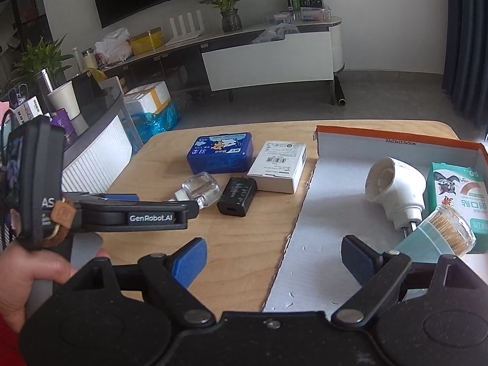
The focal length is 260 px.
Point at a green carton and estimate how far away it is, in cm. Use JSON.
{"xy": [461, 199], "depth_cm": 21.2}
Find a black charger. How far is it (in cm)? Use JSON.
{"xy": [237, 196], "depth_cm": 28.7}
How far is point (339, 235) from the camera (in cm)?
24.8
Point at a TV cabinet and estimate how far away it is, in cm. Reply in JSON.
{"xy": [268, 62], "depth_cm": 107.6}
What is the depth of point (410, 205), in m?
0.216
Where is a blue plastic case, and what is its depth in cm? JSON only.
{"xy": [220, 152], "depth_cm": 34.3}
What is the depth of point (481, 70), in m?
0.847
